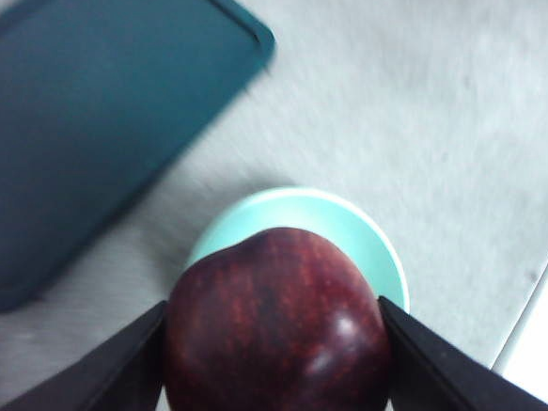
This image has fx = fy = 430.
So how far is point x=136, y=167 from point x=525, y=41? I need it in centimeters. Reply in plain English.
The vector from point x=136, y=167 to point x=525, y=41 has a length of 34.3 centimeters.
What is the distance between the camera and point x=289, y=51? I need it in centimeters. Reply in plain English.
The range from the camera to point x=289, y=51 is 33.0 centimeters.
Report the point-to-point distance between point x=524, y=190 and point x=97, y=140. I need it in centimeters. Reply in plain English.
From point x=524, y=190 to point x=97, y=140 it is 31.5 centimeters.
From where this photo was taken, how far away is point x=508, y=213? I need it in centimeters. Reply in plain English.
From where the picture was taken, point x=508, y=213 is about 32.3 centimeters away.
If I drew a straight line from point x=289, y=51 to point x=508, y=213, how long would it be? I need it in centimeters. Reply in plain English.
As the crow flies, point x=289, y=51 to point x=508, y=213 is 20.6 centimeters.
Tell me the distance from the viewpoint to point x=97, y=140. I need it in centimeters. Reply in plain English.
The distance between the camera and point x=97, y=140 comes out to 28.2 centimeters.
